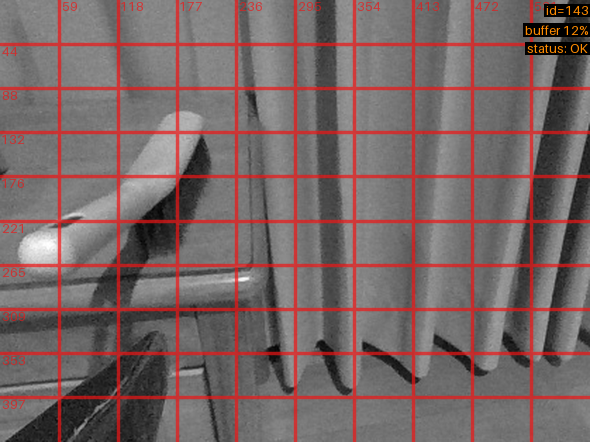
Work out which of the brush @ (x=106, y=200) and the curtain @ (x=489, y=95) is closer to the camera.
brush
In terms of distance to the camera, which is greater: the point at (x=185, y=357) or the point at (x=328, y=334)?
point at (x=328, y=334)
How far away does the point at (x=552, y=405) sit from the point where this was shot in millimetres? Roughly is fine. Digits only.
887
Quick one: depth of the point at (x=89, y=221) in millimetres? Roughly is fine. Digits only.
284
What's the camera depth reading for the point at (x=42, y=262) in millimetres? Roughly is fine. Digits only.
249
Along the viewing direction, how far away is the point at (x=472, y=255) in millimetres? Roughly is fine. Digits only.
869
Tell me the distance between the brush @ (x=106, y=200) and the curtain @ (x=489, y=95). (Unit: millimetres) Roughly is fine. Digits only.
571
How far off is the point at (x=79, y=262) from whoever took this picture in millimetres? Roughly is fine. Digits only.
264
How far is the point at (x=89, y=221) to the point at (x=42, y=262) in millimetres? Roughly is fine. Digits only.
40
